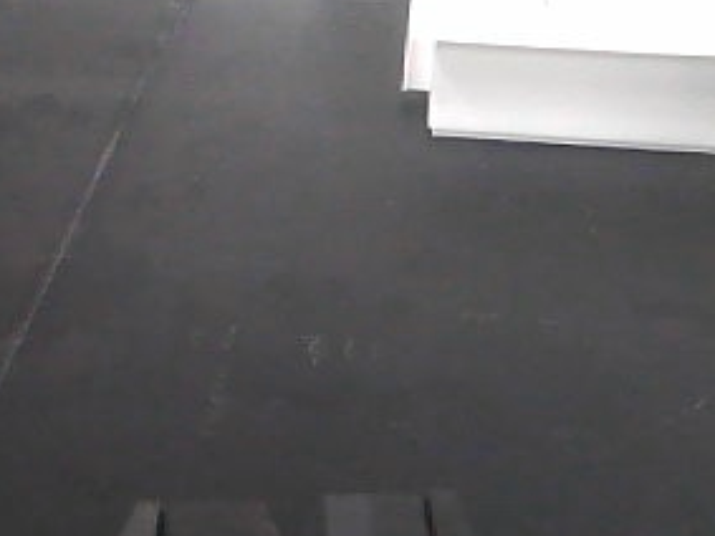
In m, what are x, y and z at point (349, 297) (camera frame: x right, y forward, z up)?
(-0.002, 0.435, -0.010)

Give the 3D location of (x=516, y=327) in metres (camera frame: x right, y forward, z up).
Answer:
(0.054, 0.425, -0.020)

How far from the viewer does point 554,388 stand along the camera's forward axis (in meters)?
0.398

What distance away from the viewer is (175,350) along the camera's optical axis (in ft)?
1.326

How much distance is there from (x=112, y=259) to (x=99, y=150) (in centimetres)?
8.9

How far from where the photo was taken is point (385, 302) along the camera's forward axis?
43.4cm

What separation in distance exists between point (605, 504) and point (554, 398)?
0.155 feet

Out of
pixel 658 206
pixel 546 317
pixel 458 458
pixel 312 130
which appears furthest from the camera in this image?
pixel 312 130

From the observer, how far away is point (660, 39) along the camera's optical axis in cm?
50.2

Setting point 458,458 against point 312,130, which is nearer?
point 458,458

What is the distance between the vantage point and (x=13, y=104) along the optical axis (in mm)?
555

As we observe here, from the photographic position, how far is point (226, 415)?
1.235ft

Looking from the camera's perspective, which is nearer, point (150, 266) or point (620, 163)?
point (150, 266)

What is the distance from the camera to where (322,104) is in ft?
1.868

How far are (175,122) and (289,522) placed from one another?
250 mm

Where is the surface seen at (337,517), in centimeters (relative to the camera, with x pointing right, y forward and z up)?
(-0.2, 10.5, -2.1)

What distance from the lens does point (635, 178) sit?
0.520 metres

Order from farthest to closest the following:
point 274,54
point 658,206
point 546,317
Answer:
1. point 274,54
2. point 658,206
3. point 546,317

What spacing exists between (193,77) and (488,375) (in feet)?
0.830

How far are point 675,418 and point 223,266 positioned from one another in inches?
6.44

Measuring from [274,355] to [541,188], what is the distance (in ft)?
0.518

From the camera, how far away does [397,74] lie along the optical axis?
23.74 inches
